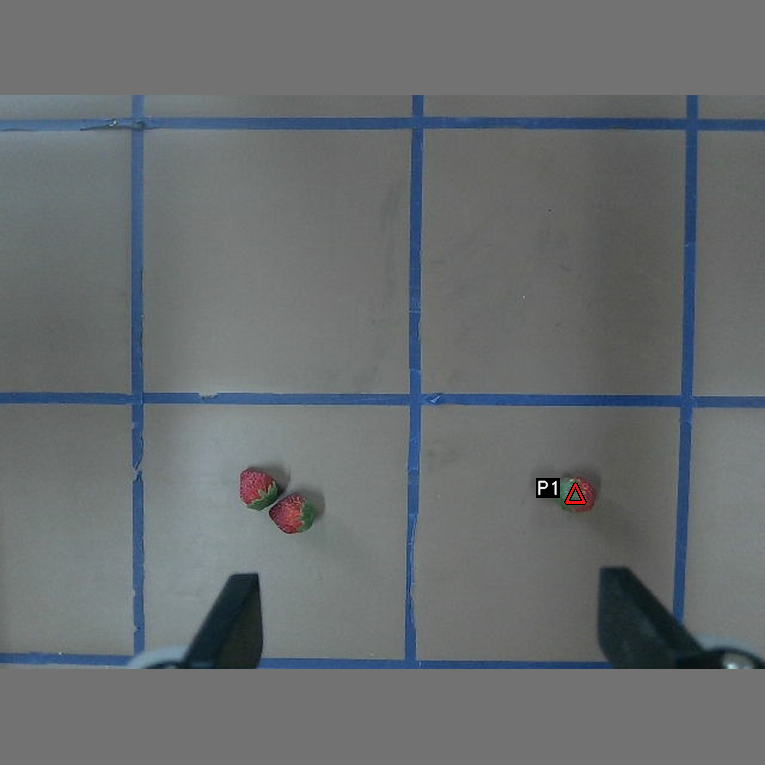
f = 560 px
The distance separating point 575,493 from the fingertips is 34 cm.
